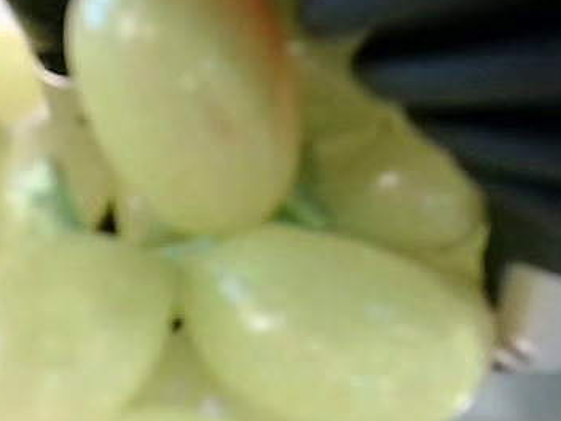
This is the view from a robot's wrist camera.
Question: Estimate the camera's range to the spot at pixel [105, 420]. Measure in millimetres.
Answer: About 66 millimetres from the camera.

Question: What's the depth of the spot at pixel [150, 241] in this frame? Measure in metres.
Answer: That's 0.073 metres.

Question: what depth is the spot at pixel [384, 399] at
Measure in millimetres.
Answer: Its depth is about 69 millimetres.

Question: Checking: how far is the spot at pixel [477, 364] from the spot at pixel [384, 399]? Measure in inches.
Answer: The distance is about 0.6 inches.

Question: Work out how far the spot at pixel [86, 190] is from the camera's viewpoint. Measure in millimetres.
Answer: Roughly 71 millimetres.

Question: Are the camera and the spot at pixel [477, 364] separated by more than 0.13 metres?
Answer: nope

